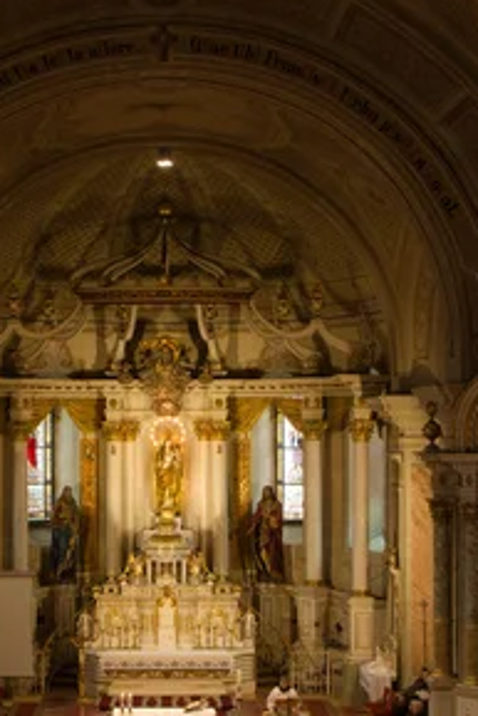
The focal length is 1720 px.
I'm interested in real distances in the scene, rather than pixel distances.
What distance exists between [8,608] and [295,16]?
8604 mm

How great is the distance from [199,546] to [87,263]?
5.73 m

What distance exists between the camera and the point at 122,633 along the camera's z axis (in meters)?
29.9

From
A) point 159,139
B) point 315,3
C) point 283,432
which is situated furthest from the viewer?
point 283,432

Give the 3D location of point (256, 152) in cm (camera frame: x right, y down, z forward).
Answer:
(28, -337, 2839)

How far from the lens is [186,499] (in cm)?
3270

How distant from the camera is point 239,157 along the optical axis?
93.7 ft

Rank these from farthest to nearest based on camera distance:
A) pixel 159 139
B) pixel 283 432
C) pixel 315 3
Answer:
pixel 283 432 > pixel 159 139 > pixel 315 3

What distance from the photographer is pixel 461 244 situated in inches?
905

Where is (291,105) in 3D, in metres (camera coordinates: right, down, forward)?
(0.69, -3.38, 23.16)

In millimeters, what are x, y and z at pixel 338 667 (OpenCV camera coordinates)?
(1783, 5578, 31044)

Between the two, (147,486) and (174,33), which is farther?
(147,486)

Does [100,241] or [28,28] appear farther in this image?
[100,241]

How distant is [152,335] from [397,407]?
21.4 feet

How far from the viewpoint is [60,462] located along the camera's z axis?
33380mm

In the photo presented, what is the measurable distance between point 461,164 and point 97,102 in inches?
253

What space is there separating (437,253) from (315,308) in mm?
8505

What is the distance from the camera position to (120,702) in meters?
27.0

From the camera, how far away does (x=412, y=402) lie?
2783 centimetres

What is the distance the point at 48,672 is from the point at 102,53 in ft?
44.8

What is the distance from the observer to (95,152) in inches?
1123

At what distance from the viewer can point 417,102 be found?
22.4 m

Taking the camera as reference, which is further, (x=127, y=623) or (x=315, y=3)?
(x=127, y=623)
